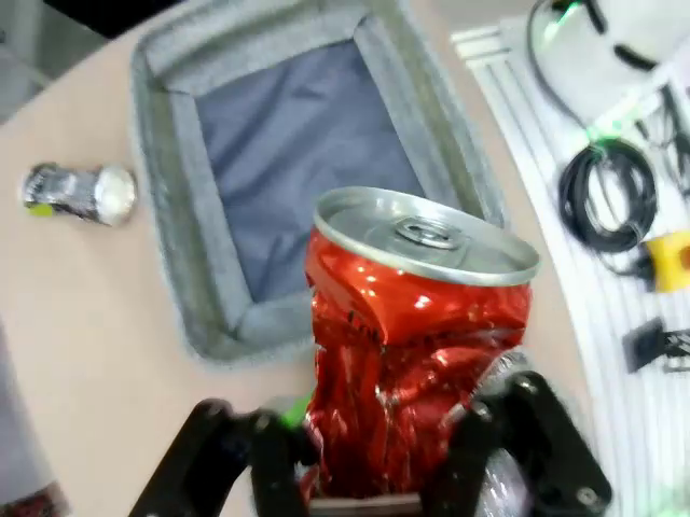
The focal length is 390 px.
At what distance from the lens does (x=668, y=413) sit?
0.41m

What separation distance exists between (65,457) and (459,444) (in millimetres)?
458

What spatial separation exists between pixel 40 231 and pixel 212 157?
0.23 m

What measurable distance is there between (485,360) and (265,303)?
0.736 feet

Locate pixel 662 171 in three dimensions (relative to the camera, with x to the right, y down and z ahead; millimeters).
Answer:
(455, -133, 418)

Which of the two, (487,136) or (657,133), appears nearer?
(487,136)

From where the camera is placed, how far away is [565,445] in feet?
0.27

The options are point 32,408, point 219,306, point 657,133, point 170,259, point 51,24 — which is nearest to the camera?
point 170,259

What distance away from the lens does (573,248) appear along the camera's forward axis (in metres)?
0.44

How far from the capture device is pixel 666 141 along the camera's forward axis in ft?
1.36

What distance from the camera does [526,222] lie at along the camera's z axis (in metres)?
0.31

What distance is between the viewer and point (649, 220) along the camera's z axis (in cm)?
40.6

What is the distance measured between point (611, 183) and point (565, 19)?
0.22 meters

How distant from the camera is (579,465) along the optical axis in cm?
7.5

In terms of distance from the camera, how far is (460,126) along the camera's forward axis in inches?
9.40

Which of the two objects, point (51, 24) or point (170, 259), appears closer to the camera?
point (170, 259)

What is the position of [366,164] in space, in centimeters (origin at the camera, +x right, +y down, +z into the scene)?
(1.7, -8.3, 31.6)

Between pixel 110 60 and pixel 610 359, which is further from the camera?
pixel 610 359

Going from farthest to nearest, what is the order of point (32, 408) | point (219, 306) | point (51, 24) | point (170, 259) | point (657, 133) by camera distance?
point (51, 24) → point (657, 133) → point (32, 408) → point (219, 306) → point (170, 259)

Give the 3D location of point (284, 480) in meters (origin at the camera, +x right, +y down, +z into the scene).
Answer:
(-0.014, 0.051, 0.082)

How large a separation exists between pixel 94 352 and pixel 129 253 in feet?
0.36

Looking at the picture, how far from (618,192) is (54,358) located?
0.71 meters

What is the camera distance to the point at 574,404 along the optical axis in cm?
30.0
